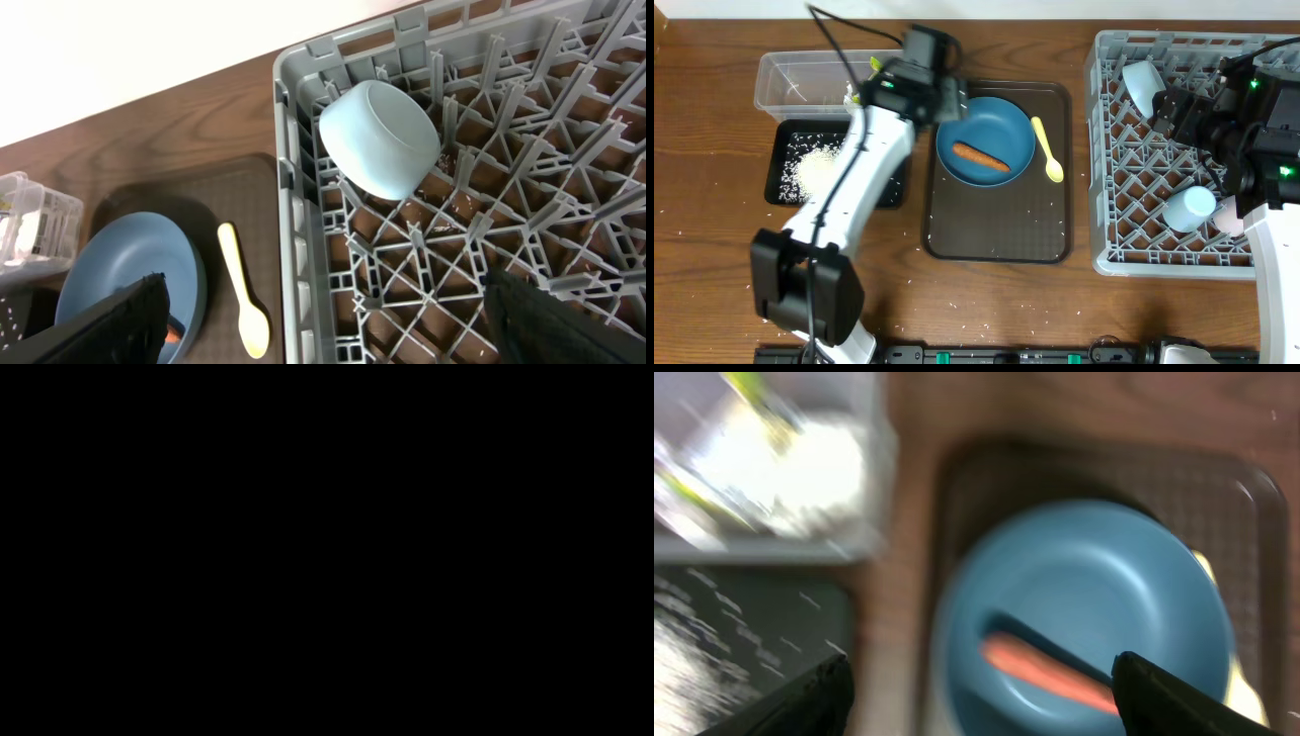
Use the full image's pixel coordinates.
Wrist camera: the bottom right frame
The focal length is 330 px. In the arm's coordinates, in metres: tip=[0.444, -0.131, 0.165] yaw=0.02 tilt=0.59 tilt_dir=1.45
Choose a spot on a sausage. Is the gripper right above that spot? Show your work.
Sausage: at (1042, 668)
Spot straight below the gripper: (958, 626)
Gap right in the image ≈ 0.064 m
Gap up in the image ≈ -0.032 m
Image right, in the arm's axes = (cos(yaw), sin(yaw)) = (cos(0.02), sin(0.02)) = (1.000, 0.020)
Image up, in the arm's axes = (-sin(yaw), cos(yaw)) = (-0.020, 1.000)
Move = gap right * image right + gap up * image up = 0.064 * (1.000, 0.020) + (-0.032) * (-0.020, 1.000) = (0.065, -0.031) m
New position = tip + move = (0.444, -0.131) + (0.065, -0.031) = (0.509, -0.162) m
Distance to move = sqrt(0.065^2 + (-0.031)^2) = 0.072 m
Lined up (within 0.02 m)? 0.072 >= 0.02, so no
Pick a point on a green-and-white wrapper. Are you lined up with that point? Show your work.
Green-and-white wrapper: at (760, 398)
Spot straight below the gripper: (958, 626)
Gap right in the image ≈ -0.126 m
Gap up in the image ≈ 0.142 m
Image right, in the arm's axes = (cos(yaw), sin(yaw)) = (cos(0.02), sin(0.02)) = (1.000, 0.020)
Image up, in the arm's axes = (-sin(yaw), cos(yaw)) = (-0.020, 1.000)
Move = gap right * image right + gap up * image up = -0.126 * (1.000, 0.020) + 0.142 * (-0.020, 1.000) = (-0.129, 0.139) m
New position = tip + move = (0.444, -0.131) + (-0.129, 0.139) = (0.315, 0.008) m
Distance to move = sqrt((-0.129)^2 + 0.139^2) = 0.190 m
Lined up (within 0.02 m)? 0.190 >= 0.02, so no
